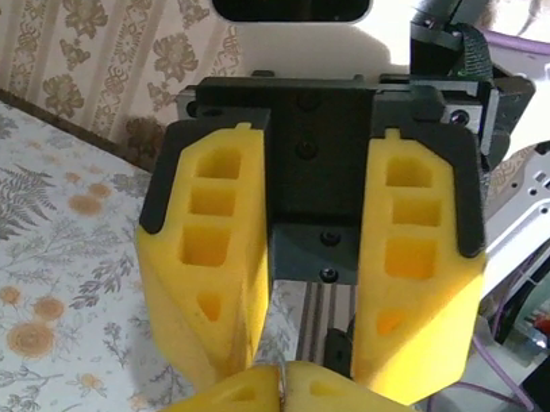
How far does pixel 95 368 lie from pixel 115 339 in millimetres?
39

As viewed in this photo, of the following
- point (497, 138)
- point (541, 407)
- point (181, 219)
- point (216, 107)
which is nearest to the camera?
point (181, 219)

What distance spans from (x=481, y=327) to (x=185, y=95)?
30.78 inches

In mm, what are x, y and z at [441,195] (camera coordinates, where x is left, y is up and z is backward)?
(-37, 2, -119)

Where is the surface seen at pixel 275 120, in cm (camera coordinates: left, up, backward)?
(0.0, 2.5, -15.3)

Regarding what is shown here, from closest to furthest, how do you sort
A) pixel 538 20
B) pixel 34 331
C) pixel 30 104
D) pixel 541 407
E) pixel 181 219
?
pixel 181 219
pixel 34 331
pixel 538 20
pixel 541 407
pixel 30 104

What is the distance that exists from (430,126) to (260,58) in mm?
58

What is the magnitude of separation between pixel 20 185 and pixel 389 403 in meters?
0.649

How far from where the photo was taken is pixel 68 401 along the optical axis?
0.448 metres

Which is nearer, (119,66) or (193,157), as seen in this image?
(193,157)

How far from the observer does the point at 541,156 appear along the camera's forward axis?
0.454m

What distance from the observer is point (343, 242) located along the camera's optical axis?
167 millimetres

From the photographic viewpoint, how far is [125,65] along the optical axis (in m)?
0.766

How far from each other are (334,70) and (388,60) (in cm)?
1.7

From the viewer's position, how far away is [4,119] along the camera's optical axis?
2.384 ft

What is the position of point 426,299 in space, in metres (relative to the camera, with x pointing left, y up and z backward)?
(-0.029, -0.018, -0.102)

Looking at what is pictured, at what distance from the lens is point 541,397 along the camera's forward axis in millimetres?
732

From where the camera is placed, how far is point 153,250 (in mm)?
113

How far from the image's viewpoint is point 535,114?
31.0 centimetres

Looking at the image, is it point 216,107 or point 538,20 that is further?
point 538,20

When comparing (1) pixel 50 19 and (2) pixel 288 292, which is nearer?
(2) pixel 288 292

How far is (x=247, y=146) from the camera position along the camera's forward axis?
13.3cm

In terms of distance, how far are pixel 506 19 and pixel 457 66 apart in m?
0.504
